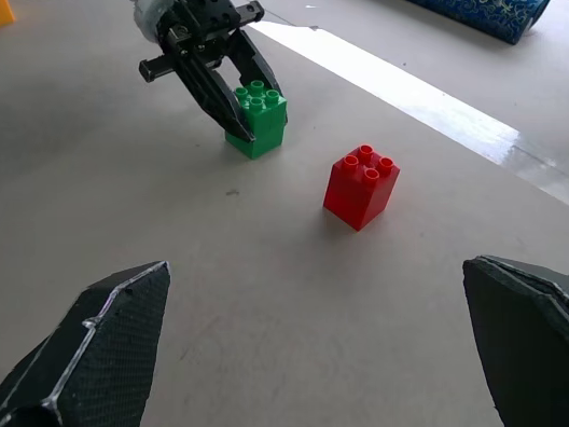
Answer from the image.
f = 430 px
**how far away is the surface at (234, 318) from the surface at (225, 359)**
2.3cm

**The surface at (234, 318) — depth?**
22.3cm

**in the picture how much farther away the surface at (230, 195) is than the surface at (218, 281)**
4.6cm

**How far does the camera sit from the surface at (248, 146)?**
30.6cm

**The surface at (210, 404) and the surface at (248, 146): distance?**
17.8cm

